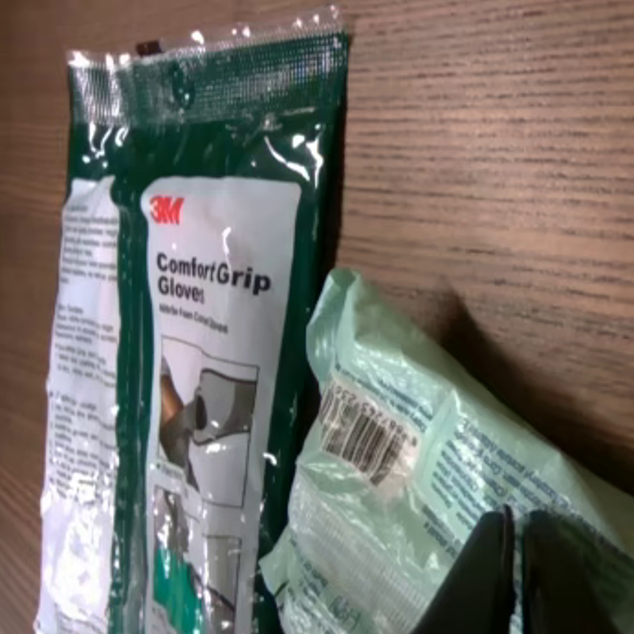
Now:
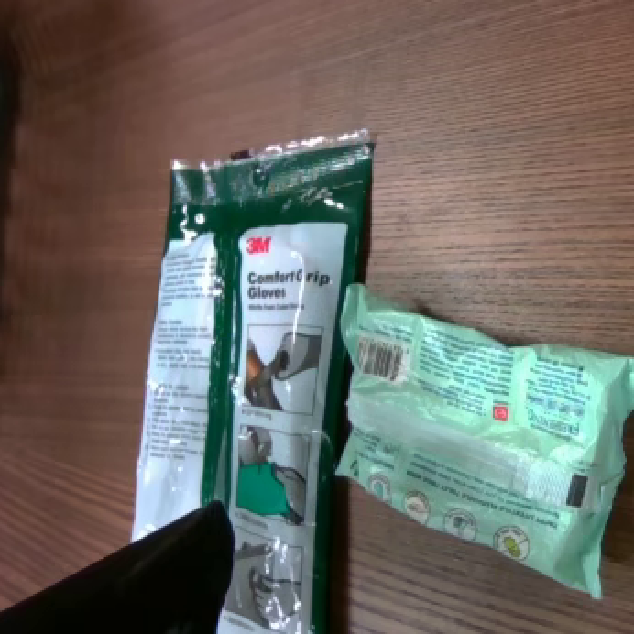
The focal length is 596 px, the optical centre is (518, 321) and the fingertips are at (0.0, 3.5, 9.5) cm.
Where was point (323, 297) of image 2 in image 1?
[260, 314]
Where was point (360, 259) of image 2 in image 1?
[321, 251]
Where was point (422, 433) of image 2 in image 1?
[404, 610]
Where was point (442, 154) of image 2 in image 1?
[469, 63]
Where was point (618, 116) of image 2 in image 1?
out of view
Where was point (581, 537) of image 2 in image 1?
out of view
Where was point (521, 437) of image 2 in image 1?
out of view
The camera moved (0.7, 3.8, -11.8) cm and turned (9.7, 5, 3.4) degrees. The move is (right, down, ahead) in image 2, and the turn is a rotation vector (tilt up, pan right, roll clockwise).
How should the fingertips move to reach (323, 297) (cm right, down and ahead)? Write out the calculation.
In image 1: (260, 314)
Lens distortion: small
Without the rotation = (260, 314) rotated by (-9.7, -5, -3.4) degrees = (194, 436)
Shift in y = 436 - 297 = 139 px
Pixels from centre = 436 - 321 = 115 px
Depth = (focal length * move down - pixels from centre * move ahead) / shift = (596 * 3.8 - 115 * (-11.8)) / 139 = (2264.8 - (-1357)) / 139 = 3621.8 / 139 = 26.1 cm
Right of the camera = (x - centre x) * depth / focal length = (323 - 518) * 26.1 / 596 = -8.5 cm
Down from the camera = (y - centre y) * depth / focal length = (297 - 321) * 26.1 / 596 = -1.1 cm
From the fingertips = (right, down, depth) - fingertips = (-8.5, -1.1, 26.1) - (0.0, 3.5, 9.5) = (-8.5, -4.6, 16.6) cm
Would the fingertips close on that exact spot? no
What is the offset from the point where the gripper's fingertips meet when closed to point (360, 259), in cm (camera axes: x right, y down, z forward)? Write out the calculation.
In image 1: (321, 251)
Lens distortion: small
Without the rotation = (321, 251) rotated by (-9.7, -5, -3.4) degrees = (261, 365)
Shift in y = 365 - 259 = 106 px
Pixels from centre = 365 - 321 = 44 px
Depth = (focal length * move down - pixels from centre * move ahead) / shift = (596 * 3.8 - 44 * (-11.8)) / 106 = (2264.8 - (-519.2)) / 106 = 2784 / 106 = 26.3 cm
Right of the camera = (x - centre x) * depth / focal length = (360 - 518) * 26.3 / 596 = -7.0 cm
Down from the camera = (y - centre y) * depth / focal length = (259 - 321) * 26.3 / 596 = -2.7 cm
From the fingertips = (right, down, depth) - fingertips = (-7.0, -2.7, 26.3) - (0.0, 3.5, 9.5) = (-7.0, -6.2, 16.8) cm
Would the fingertips close on that exact spot? no
